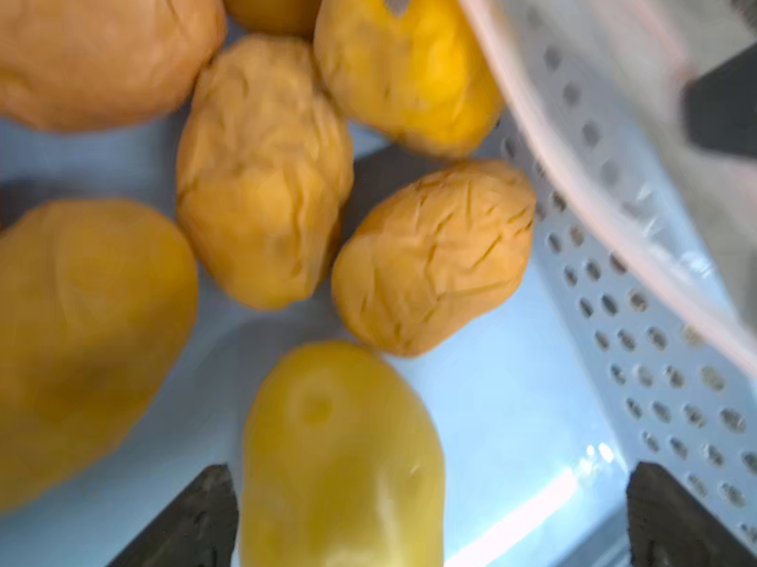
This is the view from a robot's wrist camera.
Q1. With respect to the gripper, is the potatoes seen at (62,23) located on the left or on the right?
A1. left

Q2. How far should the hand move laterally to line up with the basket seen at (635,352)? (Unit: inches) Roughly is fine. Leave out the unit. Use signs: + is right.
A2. 3

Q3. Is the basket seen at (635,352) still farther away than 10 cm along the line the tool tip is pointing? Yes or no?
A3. No

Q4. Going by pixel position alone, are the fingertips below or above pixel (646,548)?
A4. Above

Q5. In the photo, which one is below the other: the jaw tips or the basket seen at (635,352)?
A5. The jaw tips

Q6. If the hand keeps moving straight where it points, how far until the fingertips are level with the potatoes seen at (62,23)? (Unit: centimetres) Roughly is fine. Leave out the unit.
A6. 8

